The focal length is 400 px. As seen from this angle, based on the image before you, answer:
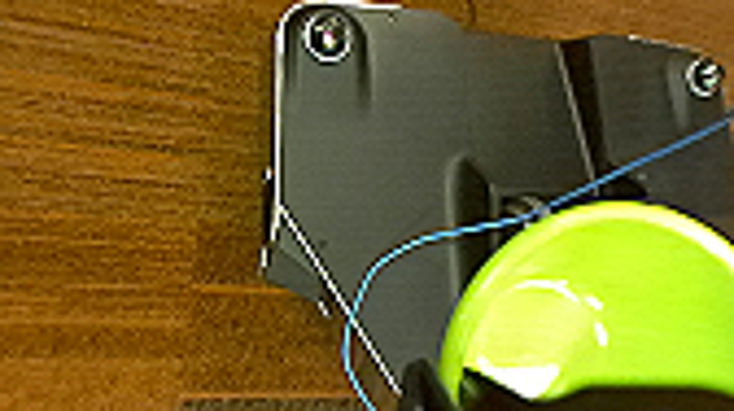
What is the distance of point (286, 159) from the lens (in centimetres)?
41.1

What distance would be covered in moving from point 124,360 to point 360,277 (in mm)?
490

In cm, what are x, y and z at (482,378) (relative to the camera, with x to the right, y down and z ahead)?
(3.4, 5.1, 11.6)

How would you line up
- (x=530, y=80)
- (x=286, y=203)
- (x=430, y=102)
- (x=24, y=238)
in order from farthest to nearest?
(x=24, y=238)
(x=530, y=80)
(x=430, y=102)
(x=286, y=203)

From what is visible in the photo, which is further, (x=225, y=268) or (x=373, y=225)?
(x=225, y=268)

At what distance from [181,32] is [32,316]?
0.51 meters

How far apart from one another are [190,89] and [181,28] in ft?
0.35

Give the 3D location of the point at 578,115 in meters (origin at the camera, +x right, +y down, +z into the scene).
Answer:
(0.295, -0.125, 0.551)

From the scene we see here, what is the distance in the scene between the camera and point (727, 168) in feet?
1.88

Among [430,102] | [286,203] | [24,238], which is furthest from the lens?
[24,238]

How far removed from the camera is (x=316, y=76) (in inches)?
17.21

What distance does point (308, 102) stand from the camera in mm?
430

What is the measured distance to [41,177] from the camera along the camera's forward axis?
25.19 inches

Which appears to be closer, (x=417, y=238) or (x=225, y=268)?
(x=417, y=238)

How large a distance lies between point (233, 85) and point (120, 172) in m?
0.23

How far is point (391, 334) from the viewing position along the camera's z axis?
0.39 meters

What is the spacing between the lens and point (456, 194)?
44.0 cm

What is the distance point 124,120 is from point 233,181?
0.19 metres

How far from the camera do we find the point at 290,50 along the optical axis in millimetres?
434

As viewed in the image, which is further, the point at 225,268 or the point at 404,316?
the point at 225,268

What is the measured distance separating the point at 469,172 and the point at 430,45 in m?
0.17

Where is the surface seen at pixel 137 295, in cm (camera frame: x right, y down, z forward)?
(-38.0, 14.8, 65.6)

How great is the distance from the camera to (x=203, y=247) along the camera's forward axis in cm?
68.9
